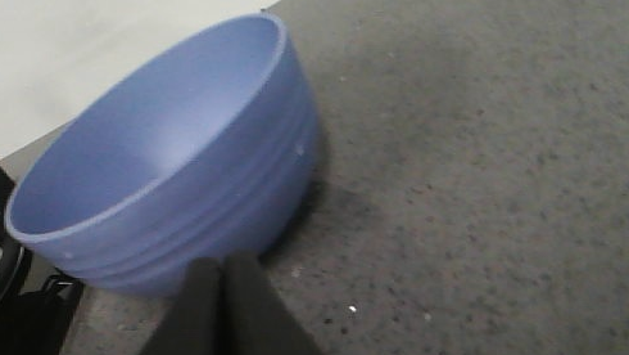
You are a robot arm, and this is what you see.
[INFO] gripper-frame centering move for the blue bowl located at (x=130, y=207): left by 3.1cm and down by 2.7cm
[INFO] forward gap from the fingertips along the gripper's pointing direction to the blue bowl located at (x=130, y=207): 9.0cm
